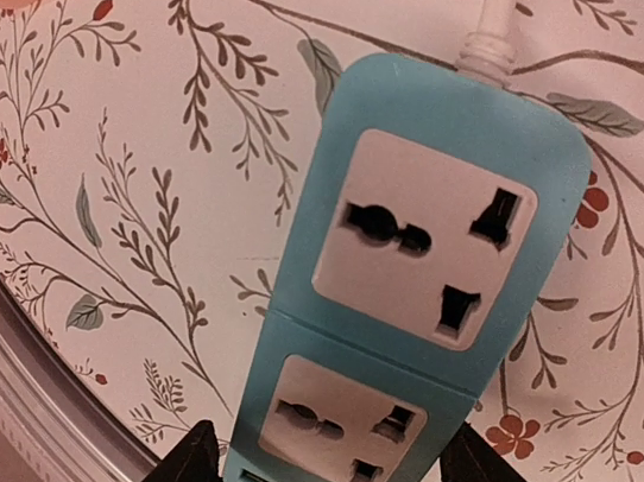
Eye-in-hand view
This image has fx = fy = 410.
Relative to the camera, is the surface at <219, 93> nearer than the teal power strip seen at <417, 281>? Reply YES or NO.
NO
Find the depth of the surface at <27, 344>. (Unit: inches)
It's roughly 7.3 inches from the lens.
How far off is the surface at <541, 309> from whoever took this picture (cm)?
Approximately 9.5 centimeters.
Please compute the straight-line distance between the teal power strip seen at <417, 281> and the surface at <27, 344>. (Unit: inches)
Estimated: 8.9 inches.
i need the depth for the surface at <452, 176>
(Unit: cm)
About 6.4 centimeters from the camera.
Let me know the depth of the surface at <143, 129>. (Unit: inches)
Depth: 4.8 inches.
